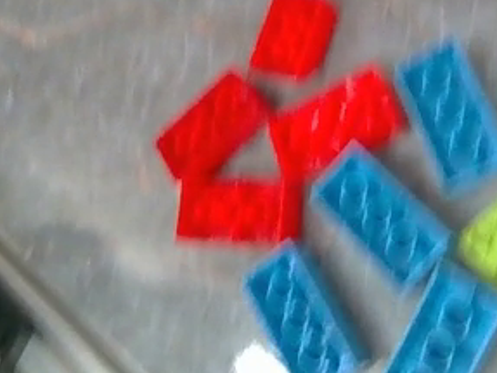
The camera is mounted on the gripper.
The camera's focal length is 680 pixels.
Operator: the loose legos, width
Robot: 3.1 cm
Operator: I'd like the distance from the camera to the loose legos.
Robot: 30.8 cm
Operator: What's the physical length of the loose legos?
Robot: 6.3 cm
